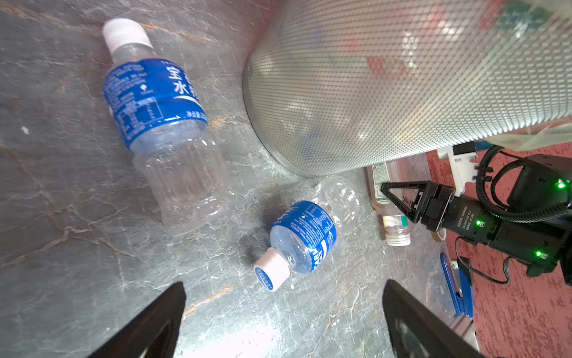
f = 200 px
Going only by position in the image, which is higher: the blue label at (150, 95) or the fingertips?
The blue label at (150, 95).
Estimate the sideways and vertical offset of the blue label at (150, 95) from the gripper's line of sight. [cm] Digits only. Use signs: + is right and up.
(-9.2, 7.3)
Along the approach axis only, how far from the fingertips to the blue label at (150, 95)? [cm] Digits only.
9.0
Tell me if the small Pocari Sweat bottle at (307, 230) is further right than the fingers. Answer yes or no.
Yes.
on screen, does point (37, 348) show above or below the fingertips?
Below.
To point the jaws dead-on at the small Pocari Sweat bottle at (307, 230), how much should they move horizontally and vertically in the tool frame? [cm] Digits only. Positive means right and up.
(2.5, -4.7)
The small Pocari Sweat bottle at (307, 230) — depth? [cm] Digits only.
20.2
